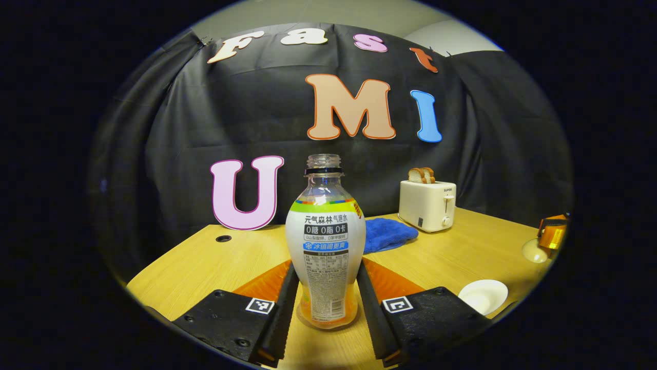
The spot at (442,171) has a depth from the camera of 63.3 centimetres.
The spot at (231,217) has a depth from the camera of 50.3 centimetres.
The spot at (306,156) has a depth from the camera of 56.4 centimetres.
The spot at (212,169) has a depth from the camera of 49.3 centimetres.
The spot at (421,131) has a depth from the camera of 60.1 centimetres.
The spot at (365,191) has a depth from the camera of 62.1 centimetres.
